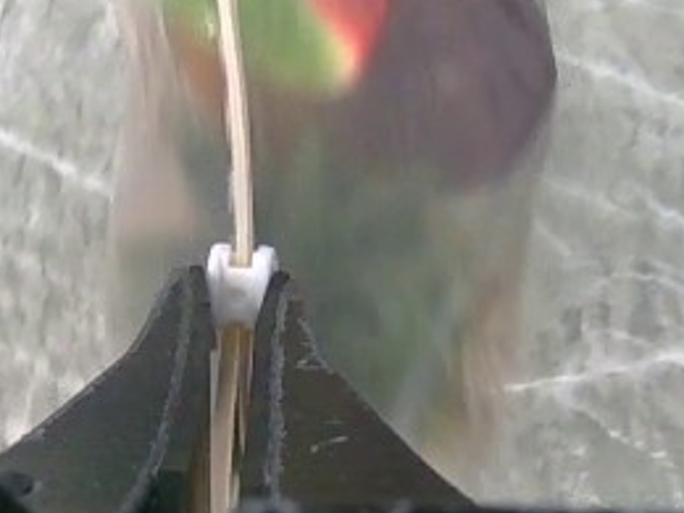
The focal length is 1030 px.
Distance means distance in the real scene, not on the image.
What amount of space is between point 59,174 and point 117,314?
63mm

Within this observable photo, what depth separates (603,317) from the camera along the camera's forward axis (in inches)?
15.40

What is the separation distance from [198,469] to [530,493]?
312mm

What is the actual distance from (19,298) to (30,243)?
0.074 feet

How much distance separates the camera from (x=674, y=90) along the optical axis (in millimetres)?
410

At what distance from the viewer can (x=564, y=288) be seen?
0.394 metres

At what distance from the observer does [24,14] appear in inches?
16.99

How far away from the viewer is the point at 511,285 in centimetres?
39.5

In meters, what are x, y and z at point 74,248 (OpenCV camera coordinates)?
(-0.106, -0.003, 0.407)

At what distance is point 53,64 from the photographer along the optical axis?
42.6 cm

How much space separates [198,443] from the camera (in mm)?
89

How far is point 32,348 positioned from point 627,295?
0.747ft

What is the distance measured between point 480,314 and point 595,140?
83 mm

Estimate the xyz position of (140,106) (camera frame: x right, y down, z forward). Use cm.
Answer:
(-8.3, -6.2, 41.9)

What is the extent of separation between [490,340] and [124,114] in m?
0.172

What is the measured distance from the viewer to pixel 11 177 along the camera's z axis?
41.5 cm

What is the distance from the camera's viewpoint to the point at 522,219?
401mm

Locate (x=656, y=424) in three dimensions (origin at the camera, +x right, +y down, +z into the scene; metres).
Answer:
(0.113, 0.060, 0.382)
